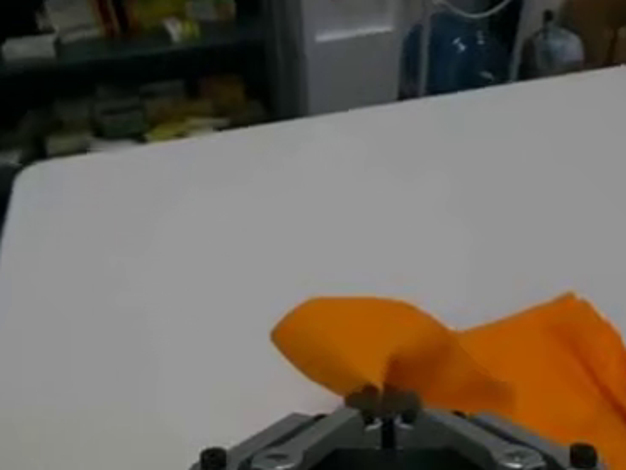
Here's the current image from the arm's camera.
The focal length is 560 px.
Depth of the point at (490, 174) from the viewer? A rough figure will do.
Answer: 53 centimetres
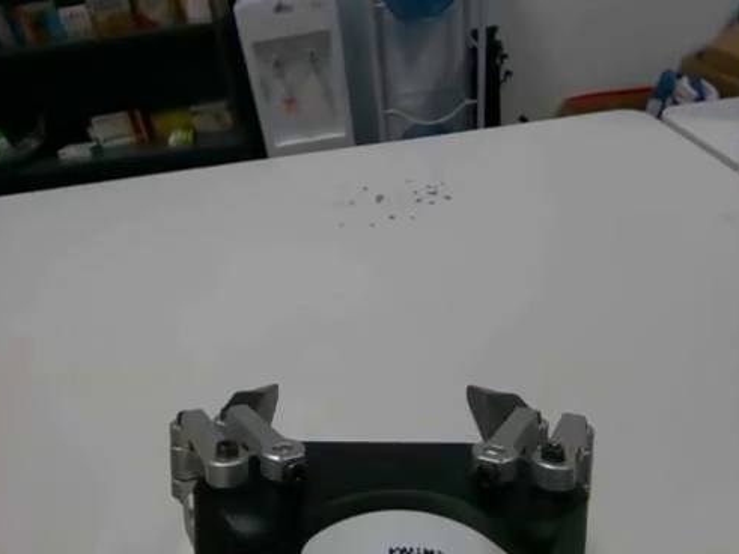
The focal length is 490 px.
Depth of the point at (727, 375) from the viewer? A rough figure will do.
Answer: 29 centimetres
